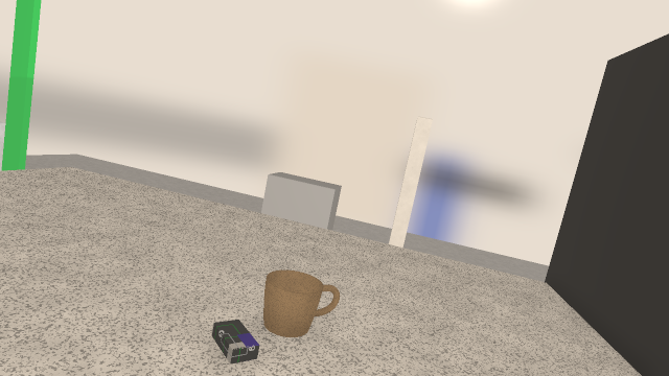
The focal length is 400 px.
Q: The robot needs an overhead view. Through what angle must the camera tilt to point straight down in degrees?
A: 82
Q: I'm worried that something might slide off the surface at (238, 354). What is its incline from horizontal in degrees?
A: 89
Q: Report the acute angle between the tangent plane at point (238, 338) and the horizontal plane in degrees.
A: 0
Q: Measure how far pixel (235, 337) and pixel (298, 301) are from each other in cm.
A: 9
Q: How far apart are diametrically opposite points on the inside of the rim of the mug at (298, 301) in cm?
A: 8
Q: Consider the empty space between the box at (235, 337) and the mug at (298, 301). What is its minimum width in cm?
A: 4
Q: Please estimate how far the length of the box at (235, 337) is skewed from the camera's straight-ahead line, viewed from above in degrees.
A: 38
